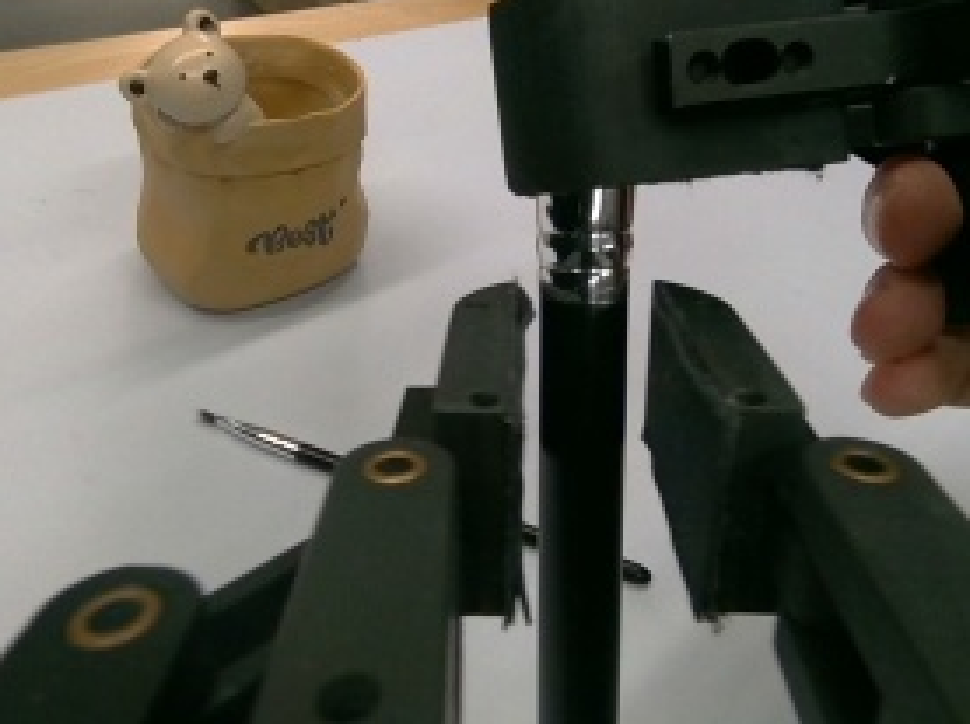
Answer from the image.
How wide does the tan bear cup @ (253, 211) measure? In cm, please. 7 cm
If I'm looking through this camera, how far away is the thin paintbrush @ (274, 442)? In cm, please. It's 24 cm away.
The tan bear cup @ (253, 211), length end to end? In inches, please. It comes to about 4 in.
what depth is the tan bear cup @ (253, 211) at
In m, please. Maybe 0.26 m.
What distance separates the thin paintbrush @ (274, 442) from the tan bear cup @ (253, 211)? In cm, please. 8 cm
